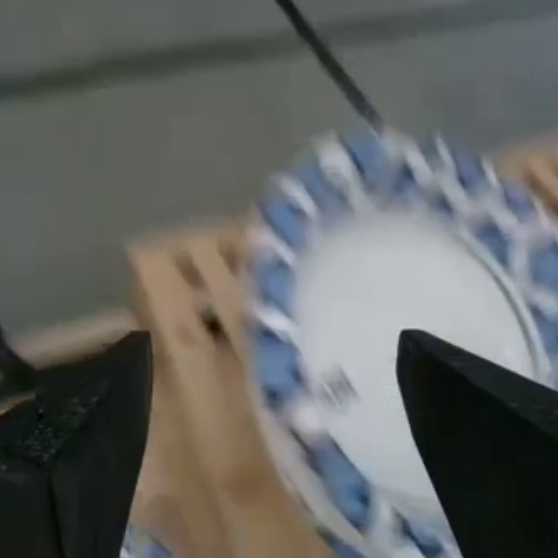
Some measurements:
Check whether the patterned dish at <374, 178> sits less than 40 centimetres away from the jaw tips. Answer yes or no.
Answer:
yes
